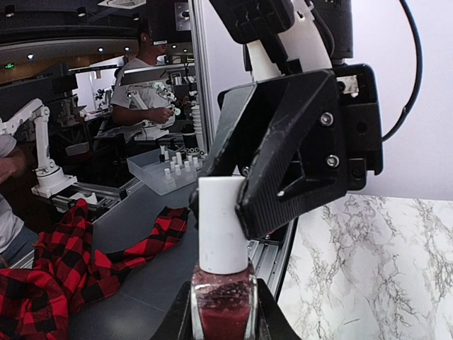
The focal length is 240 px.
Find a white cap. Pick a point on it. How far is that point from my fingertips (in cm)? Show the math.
Where the fingertips would meet: pixel (223, 291), depth ≈ 9.4 cm
White cap: pixel (224, 253), depth ≈ 7.0 cm
Forward = object depth - fingertip depth = 7.0 - 9.4 = -2.4 cm
Right of the fingertips ≈ 0.0 cm
Down from the fingertips ≈ -2.6 cm
Distance = sqrt(forward^2 + right^2 + down^2) = sqrt((-2.4)^2 + 0.0^2 + (-2.6)^2) = 3.5 cm
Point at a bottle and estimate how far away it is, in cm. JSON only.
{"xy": [224, 292], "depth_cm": 6.5}
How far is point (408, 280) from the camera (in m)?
0.313
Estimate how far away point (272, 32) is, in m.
0.103
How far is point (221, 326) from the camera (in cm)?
6.2
